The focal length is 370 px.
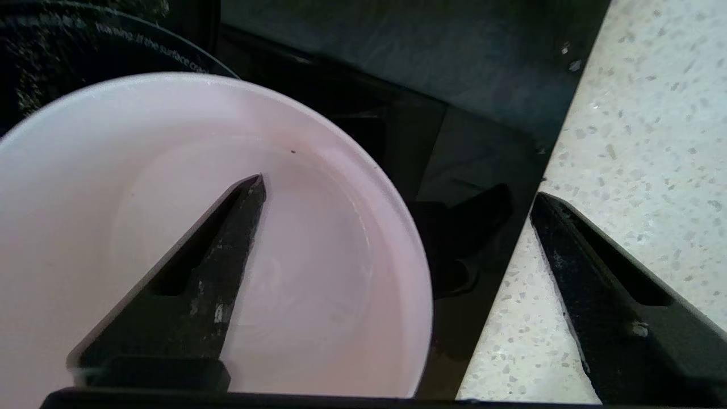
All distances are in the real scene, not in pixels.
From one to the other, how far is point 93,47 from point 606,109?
200mm

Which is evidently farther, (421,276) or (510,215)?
(510,215)

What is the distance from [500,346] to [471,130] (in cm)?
9.8

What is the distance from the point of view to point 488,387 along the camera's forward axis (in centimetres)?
16.9

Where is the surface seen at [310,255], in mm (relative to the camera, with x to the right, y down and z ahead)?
(-23, 19, 150)

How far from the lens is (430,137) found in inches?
5.94

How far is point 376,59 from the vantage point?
0.474 ft

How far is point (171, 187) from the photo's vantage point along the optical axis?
14.2 centimetres

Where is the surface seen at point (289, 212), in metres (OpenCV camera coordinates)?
(-0.031, 0.001, 0.147)

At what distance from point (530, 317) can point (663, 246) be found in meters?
0.069

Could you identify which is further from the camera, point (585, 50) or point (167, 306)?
point (585, 50)

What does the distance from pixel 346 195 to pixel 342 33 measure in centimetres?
6.3

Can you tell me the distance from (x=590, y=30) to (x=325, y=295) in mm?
154

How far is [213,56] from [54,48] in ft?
0.174

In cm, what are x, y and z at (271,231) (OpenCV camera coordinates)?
(-3.8, 0.9, 14.8)

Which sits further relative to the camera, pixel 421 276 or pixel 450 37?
pixel 450 37

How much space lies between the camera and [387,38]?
144mm

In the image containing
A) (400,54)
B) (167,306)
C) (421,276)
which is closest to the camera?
(167,306)

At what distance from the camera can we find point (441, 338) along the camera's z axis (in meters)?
0.163

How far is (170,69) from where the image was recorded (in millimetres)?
132

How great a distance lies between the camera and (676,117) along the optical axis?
0.158 m

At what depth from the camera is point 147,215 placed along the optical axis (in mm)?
143

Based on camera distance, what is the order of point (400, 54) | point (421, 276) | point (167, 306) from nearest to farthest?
point (167, 306) → point (421, 276) → point (400, 54)
